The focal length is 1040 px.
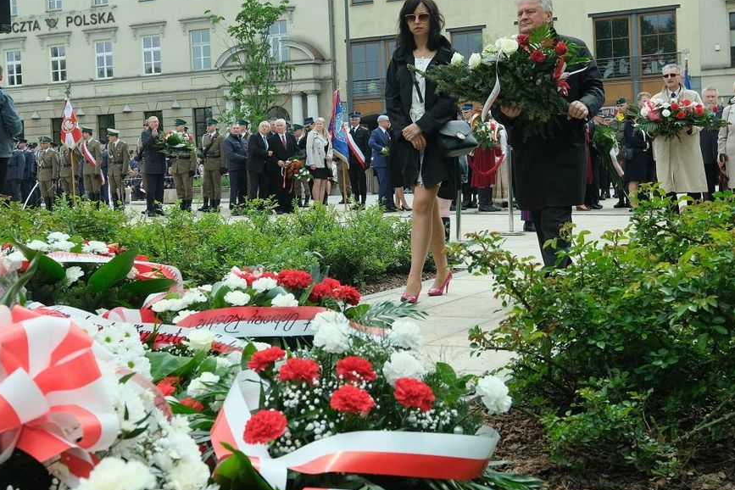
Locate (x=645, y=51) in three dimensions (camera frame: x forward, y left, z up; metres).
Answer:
(41.98, -11.27, 7.85)

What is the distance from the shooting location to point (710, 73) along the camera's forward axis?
4101 cm

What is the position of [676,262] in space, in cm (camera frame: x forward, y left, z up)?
(395, -117, -7)

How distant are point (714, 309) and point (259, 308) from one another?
1748 millimetres

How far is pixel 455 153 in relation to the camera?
6.89 m

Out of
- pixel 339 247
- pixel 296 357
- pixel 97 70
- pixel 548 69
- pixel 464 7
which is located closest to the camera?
pixel 296 357

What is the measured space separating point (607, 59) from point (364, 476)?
137 feet

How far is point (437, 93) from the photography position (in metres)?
6.93

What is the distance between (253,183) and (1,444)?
21.4 m

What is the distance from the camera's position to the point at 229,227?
849 cm

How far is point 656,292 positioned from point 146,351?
176 centimetres

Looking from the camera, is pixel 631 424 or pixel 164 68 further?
pixel 164 68

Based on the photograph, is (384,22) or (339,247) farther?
(384,22)

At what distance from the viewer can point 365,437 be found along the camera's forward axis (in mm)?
2703

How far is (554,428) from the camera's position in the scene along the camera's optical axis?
11.5ft

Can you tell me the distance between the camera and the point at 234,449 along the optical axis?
2644mm

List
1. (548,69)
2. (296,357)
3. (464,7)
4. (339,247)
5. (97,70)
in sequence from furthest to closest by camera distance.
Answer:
(97,70), (464,7), (339,247), (548,69), (296,357)

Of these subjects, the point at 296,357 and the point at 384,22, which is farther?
the point at 384,22

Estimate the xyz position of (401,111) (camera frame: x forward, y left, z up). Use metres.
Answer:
(7.16, -0.23, 0.92)

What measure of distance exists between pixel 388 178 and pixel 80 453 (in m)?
20.7

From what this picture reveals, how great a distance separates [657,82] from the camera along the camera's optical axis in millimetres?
41377

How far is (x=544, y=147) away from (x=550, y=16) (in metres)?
0.84

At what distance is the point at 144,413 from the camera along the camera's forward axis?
248cm
